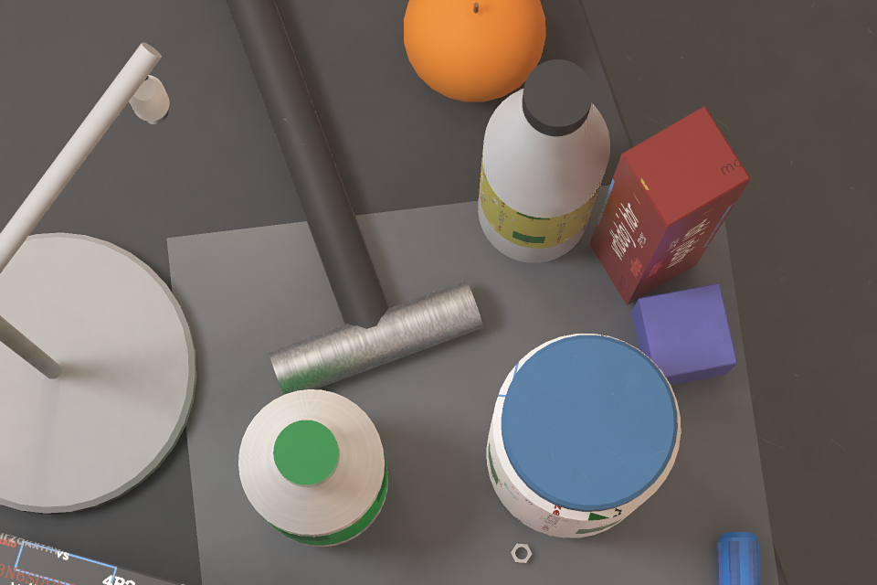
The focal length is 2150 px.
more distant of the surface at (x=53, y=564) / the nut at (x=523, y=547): The nut at (x=523, y=547).
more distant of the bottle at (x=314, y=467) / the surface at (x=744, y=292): The surface at (x=744, y=292).
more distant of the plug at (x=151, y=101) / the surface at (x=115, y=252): The surface at (x=115, y=252).
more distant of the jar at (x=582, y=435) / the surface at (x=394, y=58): The surface at (x=394, y=58).
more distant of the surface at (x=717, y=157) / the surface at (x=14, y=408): The surface at (x=14, y=408).
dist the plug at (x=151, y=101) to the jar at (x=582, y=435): 24.8 centimeters.
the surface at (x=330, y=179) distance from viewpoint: 113.0 centimeters.
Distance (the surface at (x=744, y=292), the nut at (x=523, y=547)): 95.9 centimeters.
